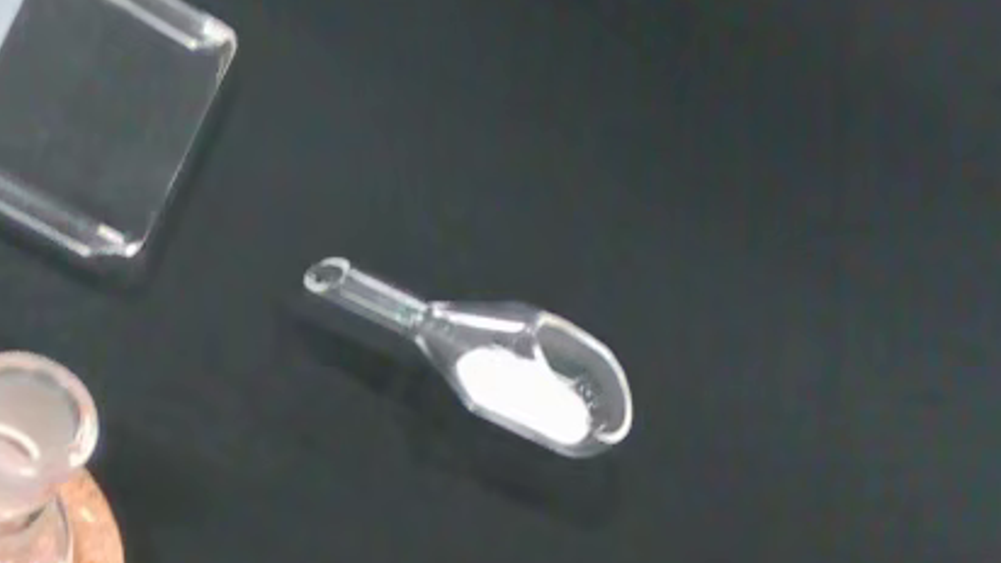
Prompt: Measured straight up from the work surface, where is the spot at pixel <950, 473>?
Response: It's 0 millimeters up.

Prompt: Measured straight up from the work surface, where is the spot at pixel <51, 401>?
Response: Its height is 87 millimeters.

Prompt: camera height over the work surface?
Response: The camera is at 327 millimeters.

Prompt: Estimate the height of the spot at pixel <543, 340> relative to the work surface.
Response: It's 21 millimeters up.

